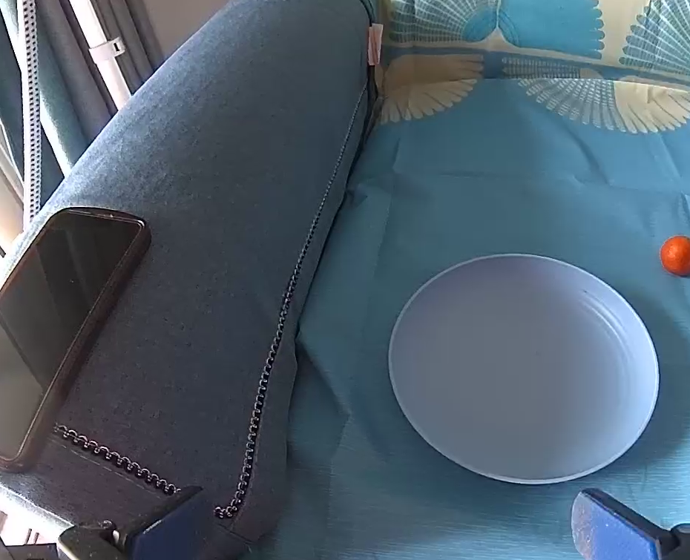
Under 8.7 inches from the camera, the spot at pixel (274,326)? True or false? False.
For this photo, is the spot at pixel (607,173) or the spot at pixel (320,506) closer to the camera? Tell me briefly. The spot at pixel (320,506) is closer to the camera.
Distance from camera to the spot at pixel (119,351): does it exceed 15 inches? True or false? False.
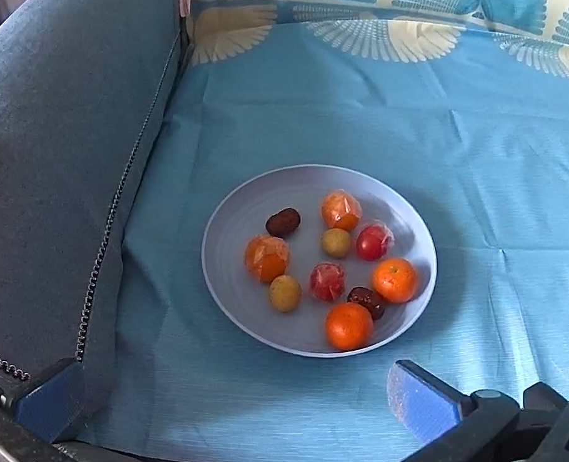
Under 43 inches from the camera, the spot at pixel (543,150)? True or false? True.
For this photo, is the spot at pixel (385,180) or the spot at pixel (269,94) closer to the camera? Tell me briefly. The spot at pixel (385,180) is closer to the camera.
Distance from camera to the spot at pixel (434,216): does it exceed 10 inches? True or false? True.
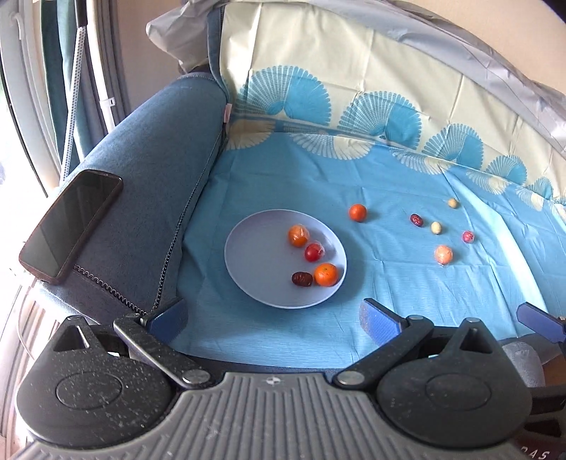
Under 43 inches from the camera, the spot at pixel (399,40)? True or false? True.
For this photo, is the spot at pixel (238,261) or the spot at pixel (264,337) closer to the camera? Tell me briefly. The spot at pixel (264,337) is closer to the camera.
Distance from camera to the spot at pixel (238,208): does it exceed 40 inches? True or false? False.
